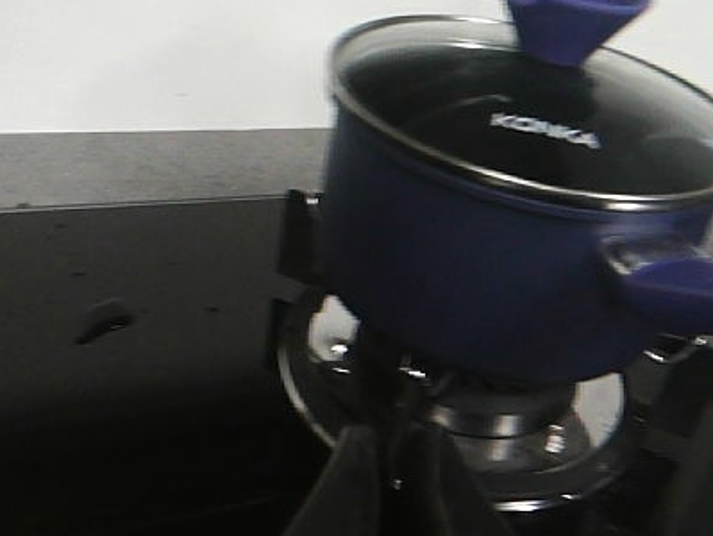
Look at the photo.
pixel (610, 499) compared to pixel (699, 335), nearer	Pixel (699, 335).
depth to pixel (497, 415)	37 cm.
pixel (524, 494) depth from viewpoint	35 cm.
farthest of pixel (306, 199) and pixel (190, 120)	Pixel (190, 120).
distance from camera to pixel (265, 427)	39 cm.
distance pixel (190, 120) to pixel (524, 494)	36 cm.
